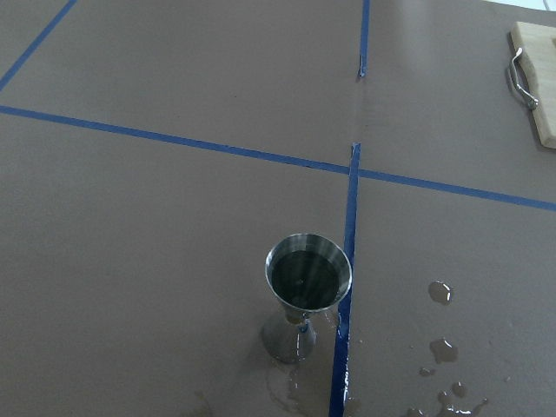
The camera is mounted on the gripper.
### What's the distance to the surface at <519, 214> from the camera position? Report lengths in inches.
approximately 15.8 inches

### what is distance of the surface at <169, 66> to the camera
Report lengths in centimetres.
approximately 48.8 centimetres

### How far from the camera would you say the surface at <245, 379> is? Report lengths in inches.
approximately 11.6 inches

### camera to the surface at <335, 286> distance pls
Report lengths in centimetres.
approximately 23.5 centimetres

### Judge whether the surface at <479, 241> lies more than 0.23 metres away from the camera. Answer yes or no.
yes

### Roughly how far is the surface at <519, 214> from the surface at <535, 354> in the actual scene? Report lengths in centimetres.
approximately 14.1 centimetres

